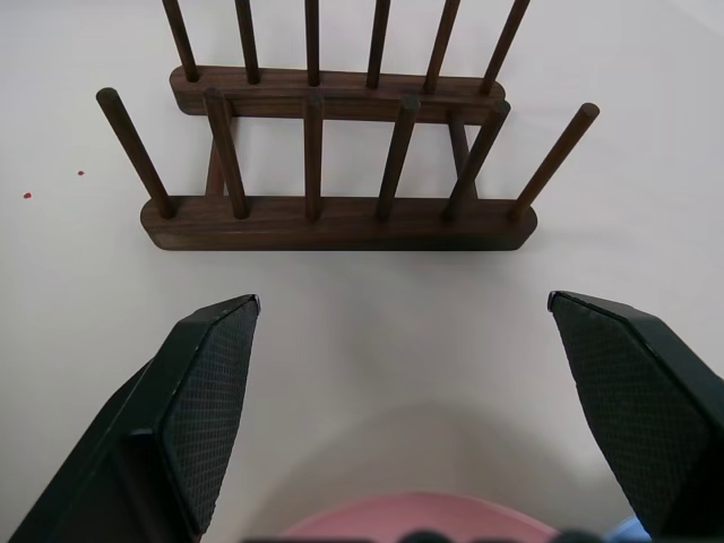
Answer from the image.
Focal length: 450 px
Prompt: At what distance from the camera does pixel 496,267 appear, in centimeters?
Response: The range from the camera to pixel 496,267 is 23.5 centimeters.

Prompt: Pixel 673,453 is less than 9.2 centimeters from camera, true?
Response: Yes

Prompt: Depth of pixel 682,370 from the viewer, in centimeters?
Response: The camera sees pixel 682,370 at a depth of 6.6 centimeters.

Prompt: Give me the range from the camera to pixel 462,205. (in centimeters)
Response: Measured from the camera, pixel 462,205 is 22.3 centimeters away.

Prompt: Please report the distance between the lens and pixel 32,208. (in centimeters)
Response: From the viewpoint of this photo, pixel 32,208 is 22.3 centimeters away.

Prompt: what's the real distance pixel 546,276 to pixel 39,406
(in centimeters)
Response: Straight-line distance, pixel 546,276 to pixel 39,406: 24.6 centimeters.

